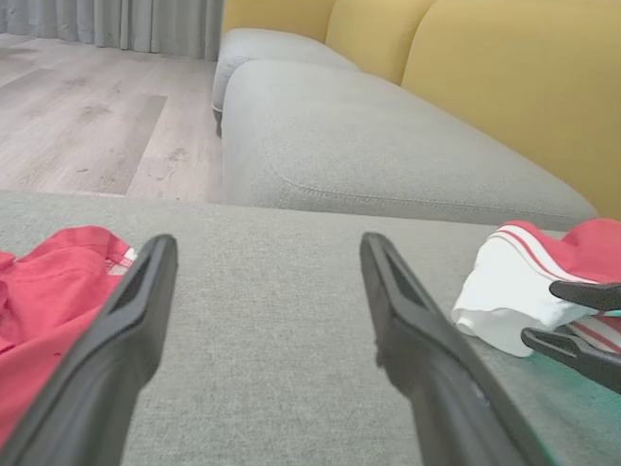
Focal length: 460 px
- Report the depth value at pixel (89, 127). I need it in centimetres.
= 160.5
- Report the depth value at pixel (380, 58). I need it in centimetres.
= 178.3
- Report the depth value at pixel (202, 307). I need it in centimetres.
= 27.4
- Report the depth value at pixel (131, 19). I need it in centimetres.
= 315.7
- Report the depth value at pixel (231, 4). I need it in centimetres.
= 255.3
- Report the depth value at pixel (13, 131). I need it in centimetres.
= 143.5
